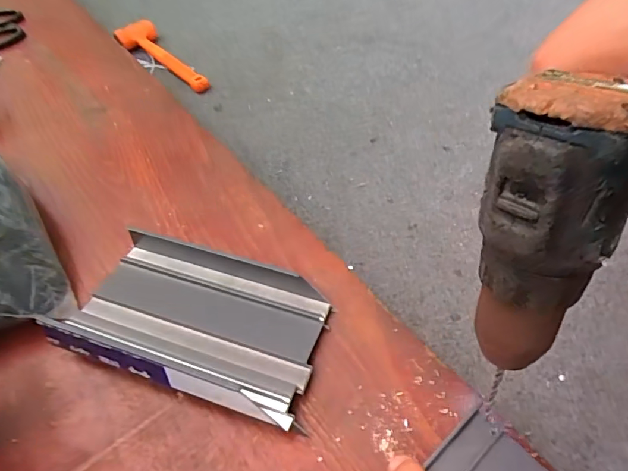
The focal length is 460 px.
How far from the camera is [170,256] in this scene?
0.392m

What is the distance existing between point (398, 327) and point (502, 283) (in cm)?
15.3

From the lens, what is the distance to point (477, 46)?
912mm

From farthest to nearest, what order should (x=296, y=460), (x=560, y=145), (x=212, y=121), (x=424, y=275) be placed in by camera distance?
(x=212, y=121) → (x=424, y=275) → (x=296, y=460) → (x=560, y=145)

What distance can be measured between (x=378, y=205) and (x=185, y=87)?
44.4cm

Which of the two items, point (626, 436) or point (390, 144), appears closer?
point (626, 436)

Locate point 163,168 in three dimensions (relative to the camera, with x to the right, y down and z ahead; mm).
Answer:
(-154, -69, 472)

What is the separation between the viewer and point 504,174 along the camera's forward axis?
18.6 cm

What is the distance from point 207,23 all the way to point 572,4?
842mm

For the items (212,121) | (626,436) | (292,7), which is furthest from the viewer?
(292,7)

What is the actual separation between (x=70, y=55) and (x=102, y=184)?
26.4cm

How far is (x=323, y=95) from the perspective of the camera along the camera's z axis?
32.76 inches

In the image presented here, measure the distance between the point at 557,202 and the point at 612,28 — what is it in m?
0.086

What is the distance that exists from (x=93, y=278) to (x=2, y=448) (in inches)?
5.38

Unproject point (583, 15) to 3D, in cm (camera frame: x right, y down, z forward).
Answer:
(12.2, -10.0, 20.8)

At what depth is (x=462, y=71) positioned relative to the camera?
86.2 cm

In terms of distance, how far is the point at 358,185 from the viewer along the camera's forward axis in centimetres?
68.3

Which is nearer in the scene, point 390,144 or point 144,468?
point 144,468

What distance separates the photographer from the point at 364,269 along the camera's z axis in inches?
22.93

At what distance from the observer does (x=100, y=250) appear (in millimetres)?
411

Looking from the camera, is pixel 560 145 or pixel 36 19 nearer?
pixel 560 145

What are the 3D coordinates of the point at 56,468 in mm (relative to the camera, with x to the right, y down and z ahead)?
(-167, 151, 298)

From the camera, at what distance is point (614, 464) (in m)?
0.433
